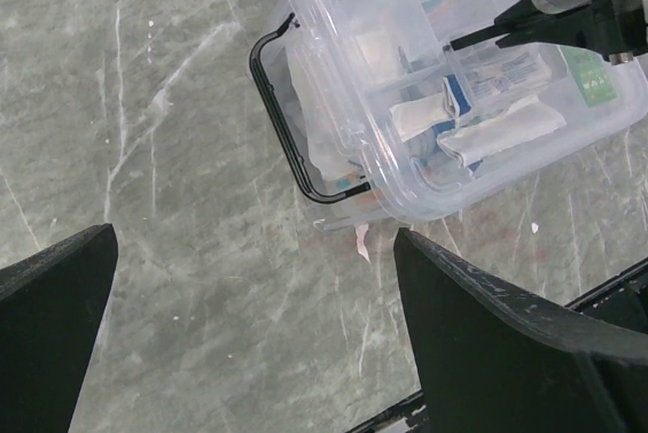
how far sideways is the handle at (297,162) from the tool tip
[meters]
right: 0.02 meters

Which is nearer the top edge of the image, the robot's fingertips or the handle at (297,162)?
the handle at (297,162)

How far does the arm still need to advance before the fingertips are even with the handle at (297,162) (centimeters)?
12 centimeters

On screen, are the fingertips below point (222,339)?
no

